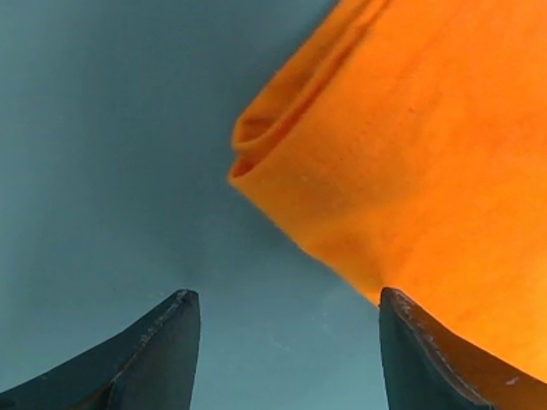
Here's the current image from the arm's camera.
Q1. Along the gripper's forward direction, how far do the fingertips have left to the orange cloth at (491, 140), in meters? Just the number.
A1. 0.039

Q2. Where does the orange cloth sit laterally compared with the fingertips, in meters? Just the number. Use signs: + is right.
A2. 0.057

